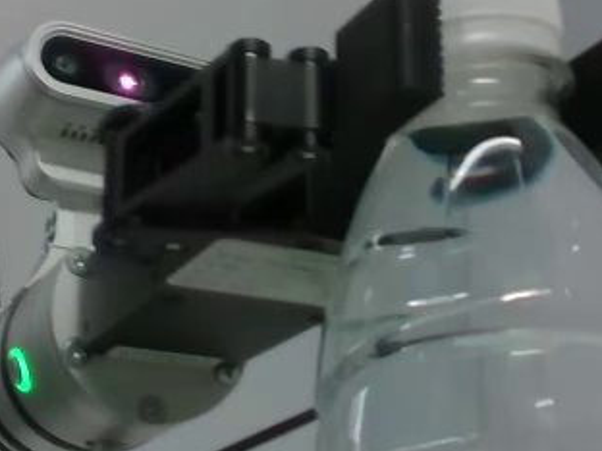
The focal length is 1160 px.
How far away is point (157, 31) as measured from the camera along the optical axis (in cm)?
76.3

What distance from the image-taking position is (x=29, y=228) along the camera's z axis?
739 millimetres

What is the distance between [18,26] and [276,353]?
274 millimetres

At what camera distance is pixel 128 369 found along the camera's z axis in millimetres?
295

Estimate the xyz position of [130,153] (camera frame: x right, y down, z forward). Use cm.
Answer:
(-3.2, -1.4, 21.7)

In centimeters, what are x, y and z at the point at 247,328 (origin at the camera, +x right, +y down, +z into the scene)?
(-1.3, 2.5, 27.7)

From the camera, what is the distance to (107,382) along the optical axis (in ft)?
0.966

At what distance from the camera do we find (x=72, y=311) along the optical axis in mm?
293

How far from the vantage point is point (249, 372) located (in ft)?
2.590

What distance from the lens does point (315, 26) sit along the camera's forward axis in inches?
31.53

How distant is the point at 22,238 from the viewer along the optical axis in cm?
73.7

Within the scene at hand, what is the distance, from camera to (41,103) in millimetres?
320

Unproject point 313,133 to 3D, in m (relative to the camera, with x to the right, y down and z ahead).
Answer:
(0.002, -0.014, 0.181)
